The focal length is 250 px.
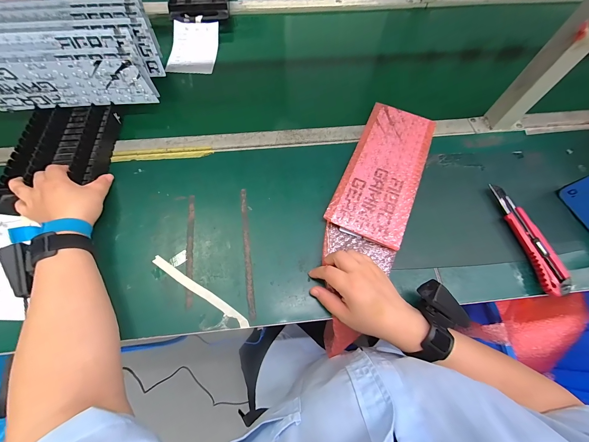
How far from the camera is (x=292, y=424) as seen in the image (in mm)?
220

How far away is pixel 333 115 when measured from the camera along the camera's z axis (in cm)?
76.4

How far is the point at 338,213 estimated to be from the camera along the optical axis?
0.399 m

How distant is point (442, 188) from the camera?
19.02 inches

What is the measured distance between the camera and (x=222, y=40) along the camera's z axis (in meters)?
0.624

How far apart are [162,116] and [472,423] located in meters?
0.688

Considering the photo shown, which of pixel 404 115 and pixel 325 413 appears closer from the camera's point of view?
pixel 325 413

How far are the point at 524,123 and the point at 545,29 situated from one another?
0.177 metres

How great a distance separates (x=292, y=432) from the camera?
0.215 metres

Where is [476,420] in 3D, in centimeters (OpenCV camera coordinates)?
(14.5, 15.9, 20.2)

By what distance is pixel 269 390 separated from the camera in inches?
18.88

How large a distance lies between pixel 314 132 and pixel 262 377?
48.2 cm

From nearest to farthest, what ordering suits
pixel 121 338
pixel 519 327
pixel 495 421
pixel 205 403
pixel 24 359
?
pixel 495 421 < pixel 24 359 < pixel 121 338 < pixel 205 403 < pixel 519 327

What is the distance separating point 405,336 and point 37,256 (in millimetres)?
460

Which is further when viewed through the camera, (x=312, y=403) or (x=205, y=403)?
(x=205, y=403)

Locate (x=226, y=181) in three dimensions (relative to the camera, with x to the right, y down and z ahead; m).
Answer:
(-0.117, -0.068, 0.431)

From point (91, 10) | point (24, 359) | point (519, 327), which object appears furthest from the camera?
point (519, 327)

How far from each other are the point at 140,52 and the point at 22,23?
18.7cm

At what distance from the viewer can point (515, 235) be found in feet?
1.285

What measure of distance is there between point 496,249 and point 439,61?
0.713 m

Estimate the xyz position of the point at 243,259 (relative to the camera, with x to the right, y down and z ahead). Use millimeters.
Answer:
(-77, 58, 381)

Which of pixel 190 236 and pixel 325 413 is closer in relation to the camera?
pixel 325 413

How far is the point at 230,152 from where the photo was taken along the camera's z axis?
0.453 m
